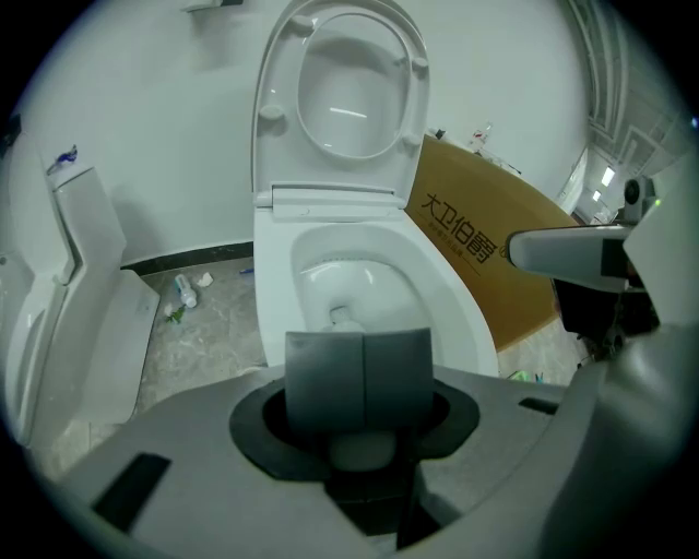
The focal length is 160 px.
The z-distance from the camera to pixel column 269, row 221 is 28.6 cm.
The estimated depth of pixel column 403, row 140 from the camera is 30.7 cm.
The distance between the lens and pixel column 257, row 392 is 6.5 cm.
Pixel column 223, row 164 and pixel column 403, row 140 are 59.2 cm apart.
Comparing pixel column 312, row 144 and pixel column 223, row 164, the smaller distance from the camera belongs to pixel column 312, row 144.
